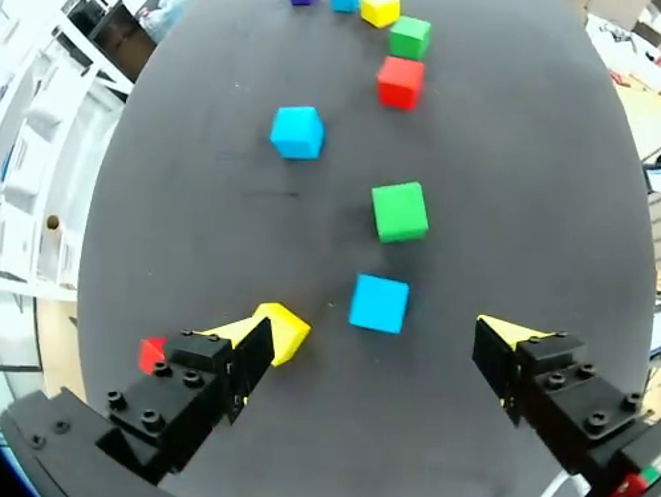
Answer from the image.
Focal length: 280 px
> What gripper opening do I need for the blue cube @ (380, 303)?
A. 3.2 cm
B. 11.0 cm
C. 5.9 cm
A
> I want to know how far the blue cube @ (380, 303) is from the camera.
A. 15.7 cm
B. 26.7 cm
A
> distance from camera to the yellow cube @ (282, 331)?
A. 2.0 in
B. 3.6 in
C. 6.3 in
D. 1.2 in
C
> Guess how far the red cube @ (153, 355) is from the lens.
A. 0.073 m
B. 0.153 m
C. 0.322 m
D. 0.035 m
B
